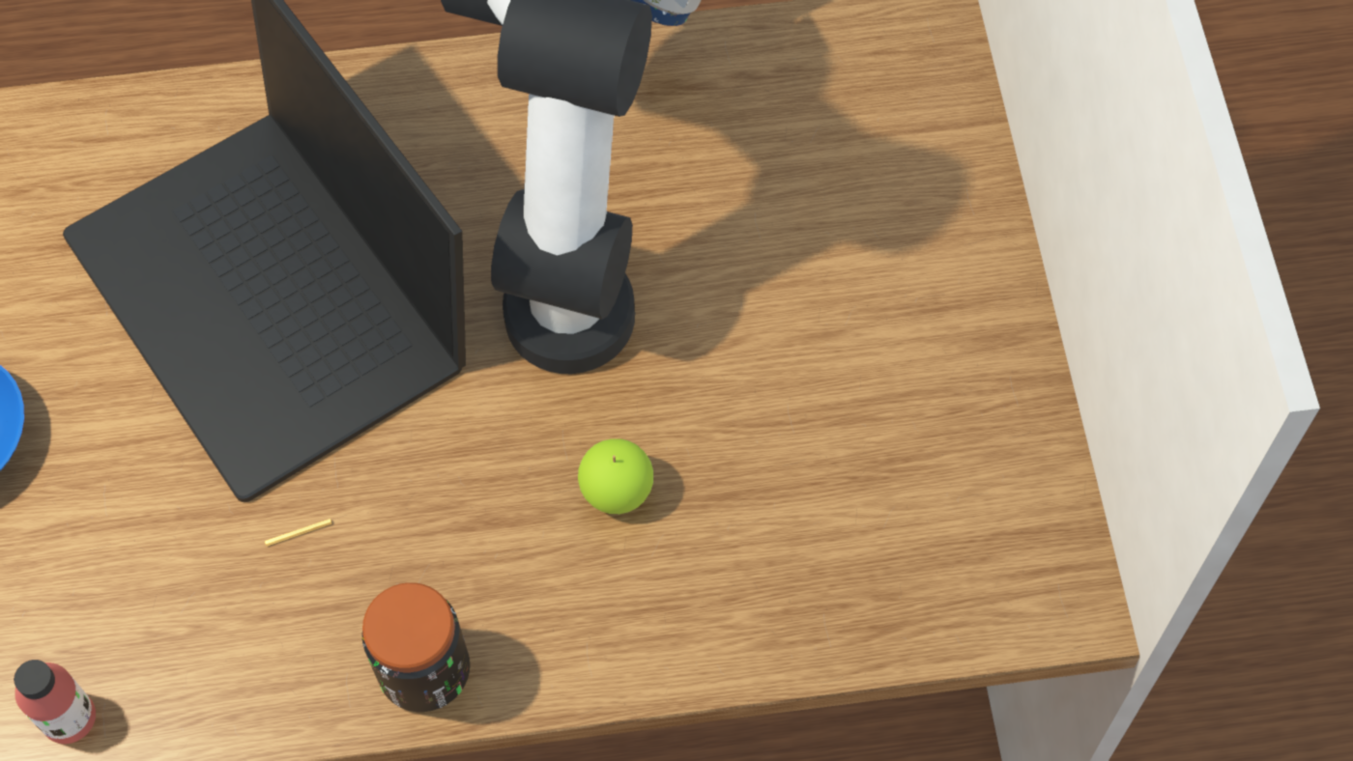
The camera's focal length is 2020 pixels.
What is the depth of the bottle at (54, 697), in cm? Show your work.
Actual span: about 4.7 cm
Edge pixels: (32, 721), (73, 679)
Span in pixels = sqrt((73 - 32)^2 + (721 - 679)^2) = 59 px
Depth = focal length * actual span / span in pixels = 2020 * 4.7 / 59 = 160.9 cm
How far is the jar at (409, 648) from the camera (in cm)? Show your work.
Actual span: about 7.8 cm
Edge pixels: (370, 662), (461, 632)
Span in pixels = sqrt((461 - 370)^2 + (662 - 632)^2) = 96 px
Depth = focal length * actual span / span in pixels = 2020 * 7.8 / 96 = 164.1 cm
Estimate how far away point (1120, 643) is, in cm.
175.9
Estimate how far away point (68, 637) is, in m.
1.773
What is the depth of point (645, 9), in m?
1.633
